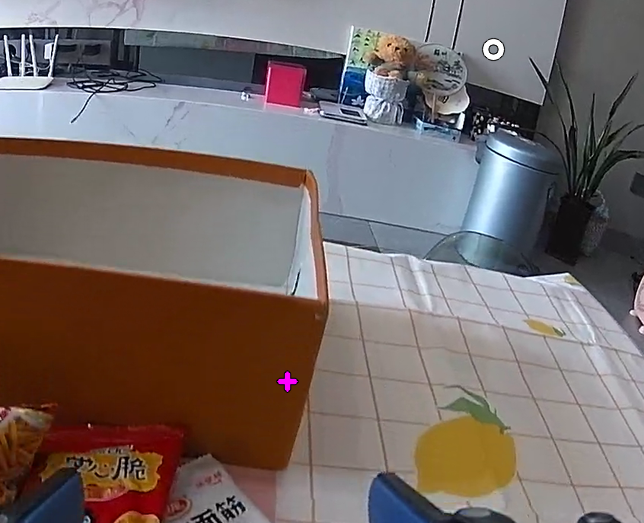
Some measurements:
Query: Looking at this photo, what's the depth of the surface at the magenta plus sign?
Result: 28.7 centimetres
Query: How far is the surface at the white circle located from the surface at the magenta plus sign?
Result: 188.6 centimetres
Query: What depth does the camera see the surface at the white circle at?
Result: 186.2 centimetres
